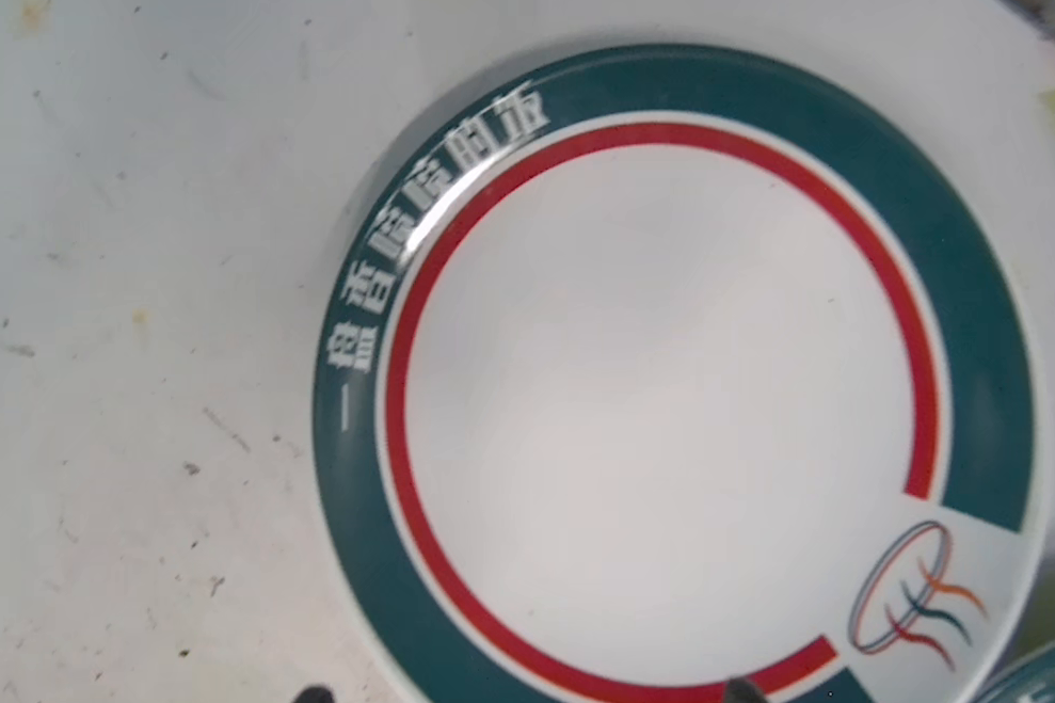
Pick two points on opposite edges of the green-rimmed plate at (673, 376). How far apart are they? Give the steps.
Physical size ≈ 17.9 cm
Edges: (327, 520), (1024, 345)
Size in pixels = √((1024 - 327)² + (520 - 345)²) = 719 px
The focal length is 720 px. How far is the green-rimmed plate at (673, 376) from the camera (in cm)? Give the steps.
Depth = focal length · physical size / size in pixels = 720 · 17.9 / 719 = 17.9 cm
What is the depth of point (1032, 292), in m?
0.190
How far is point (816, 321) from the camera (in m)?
0.194
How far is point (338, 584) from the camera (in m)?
0.188
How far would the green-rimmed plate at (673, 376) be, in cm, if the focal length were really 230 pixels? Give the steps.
Depth = focal length · physical size / size in pixels = 230 · 17.9 / 719 = 5.7 cm
